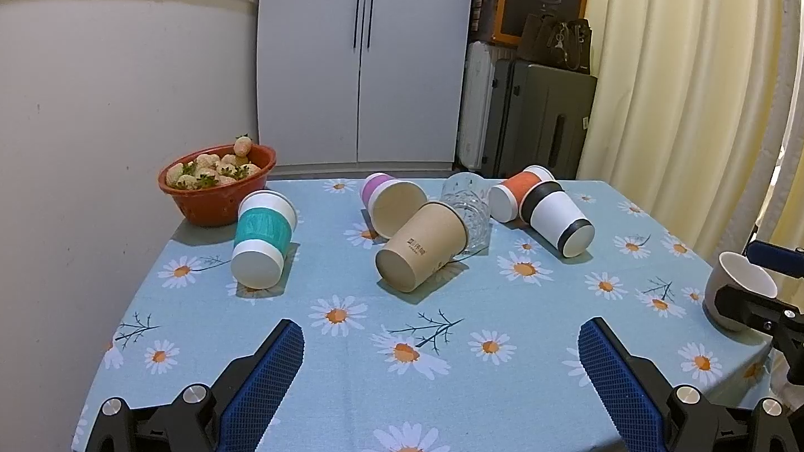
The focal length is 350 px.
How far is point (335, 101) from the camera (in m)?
1.52
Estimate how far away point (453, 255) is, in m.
0.37
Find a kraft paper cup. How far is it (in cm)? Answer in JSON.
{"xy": [434, 234], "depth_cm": 34.9}
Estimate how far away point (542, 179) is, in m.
0.49
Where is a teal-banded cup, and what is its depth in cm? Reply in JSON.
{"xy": [266, 224], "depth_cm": 32.2}
